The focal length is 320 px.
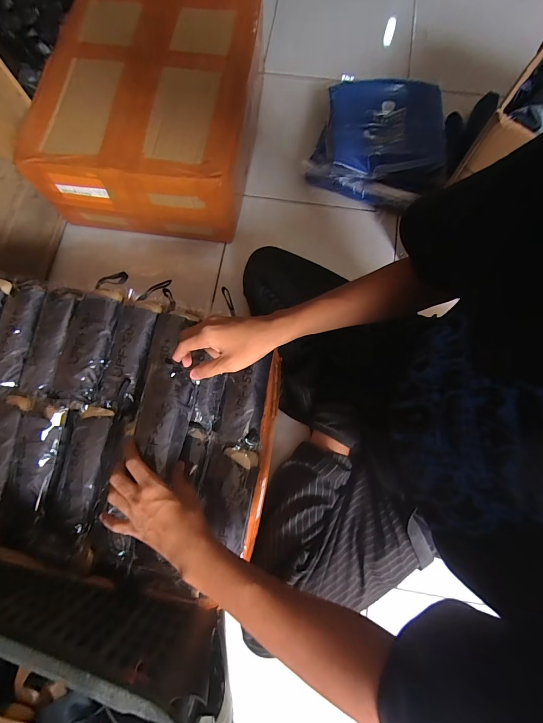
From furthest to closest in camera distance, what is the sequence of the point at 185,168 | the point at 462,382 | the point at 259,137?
1. the point at 259,137
2. the point at 185,168
3. the point at 462,382

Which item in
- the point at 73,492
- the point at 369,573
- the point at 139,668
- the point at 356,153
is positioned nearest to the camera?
the point at 139,668

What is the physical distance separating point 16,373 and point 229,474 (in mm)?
366

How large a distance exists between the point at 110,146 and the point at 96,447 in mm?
513

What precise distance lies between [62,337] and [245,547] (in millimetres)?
407

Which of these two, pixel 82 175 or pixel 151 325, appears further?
pixel 82 175

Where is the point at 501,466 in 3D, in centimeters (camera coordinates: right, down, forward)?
(17.7, 8.1, 24.3)

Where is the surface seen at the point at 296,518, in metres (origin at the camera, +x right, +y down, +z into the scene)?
(0.040, 0.251, 0.505)

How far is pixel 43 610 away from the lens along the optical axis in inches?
14.30

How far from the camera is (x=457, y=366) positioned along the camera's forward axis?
29.3 cm

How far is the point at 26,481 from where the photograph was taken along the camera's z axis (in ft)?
1.406

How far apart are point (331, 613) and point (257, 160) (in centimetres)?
92.8

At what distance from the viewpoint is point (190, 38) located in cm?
68.0

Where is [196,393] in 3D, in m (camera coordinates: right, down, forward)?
(-0.106, 0.045, 0.447)

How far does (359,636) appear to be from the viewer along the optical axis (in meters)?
0.280

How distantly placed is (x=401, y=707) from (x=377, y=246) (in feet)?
2.476

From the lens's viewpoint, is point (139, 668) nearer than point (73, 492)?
Yes

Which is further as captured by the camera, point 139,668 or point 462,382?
point 139,668

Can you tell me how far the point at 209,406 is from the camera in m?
0.454

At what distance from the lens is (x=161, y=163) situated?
564 mm

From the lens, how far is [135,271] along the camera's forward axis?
723mm

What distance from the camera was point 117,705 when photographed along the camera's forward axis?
0.276m

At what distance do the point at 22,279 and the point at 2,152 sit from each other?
0.453 meters
